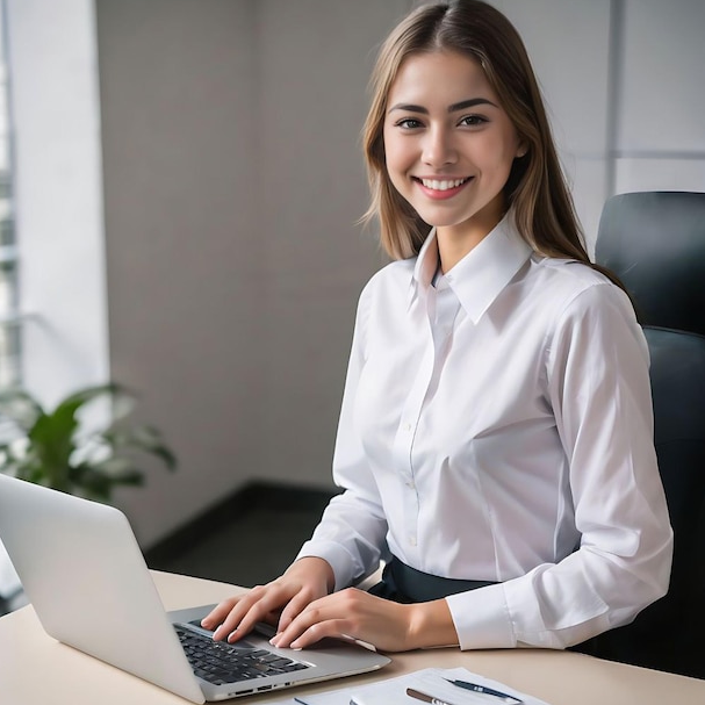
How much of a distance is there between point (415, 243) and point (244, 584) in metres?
2.16

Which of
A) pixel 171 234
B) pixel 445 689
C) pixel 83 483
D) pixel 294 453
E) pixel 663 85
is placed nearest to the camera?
pixel 445 689

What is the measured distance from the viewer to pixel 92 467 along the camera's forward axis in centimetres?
303

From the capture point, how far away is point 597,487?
1.26m

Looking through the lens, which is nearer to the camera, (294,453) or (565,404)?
(565,404)

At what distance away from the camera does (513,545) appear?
4.51 feet

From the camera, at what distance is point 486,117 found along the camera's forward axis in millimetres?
1384

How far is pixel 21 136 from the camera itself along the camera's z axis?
3249mm

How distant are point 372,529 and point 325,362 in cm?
263

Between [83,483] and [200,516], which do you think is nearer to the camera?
[83,483]

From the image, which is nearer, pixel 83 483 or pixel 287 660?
pixel 287 660

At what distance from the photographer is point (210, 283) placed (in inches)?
151

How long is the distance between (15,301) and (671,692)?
2.64 meters

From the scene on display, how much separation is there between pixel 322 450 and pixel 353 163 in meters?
1.12

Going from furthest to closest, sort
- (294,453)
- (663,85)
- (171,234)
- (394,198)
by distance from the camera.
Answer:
1. (294,453)
2. (171,234)
3. (663,85)
4. (394,198)

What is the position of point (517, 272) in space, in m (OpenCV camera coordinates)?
(0.21, -0.10, 1.42)

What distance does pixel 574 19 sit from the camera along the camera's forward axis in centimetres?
244

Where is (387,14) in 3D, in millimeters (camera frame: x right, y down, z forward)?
(123, -1191, 3847)

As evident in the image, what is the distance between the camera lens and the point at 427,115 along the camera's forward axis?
1407 mm

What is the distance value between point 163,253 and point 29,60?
2.33 ft

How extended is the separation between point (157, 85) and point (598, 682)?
8.98 feet

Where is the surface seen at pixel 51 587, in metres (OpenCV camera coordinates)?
(-0.33, 0.26, 1.21)

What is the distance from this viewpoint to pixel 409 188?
4.79 ft
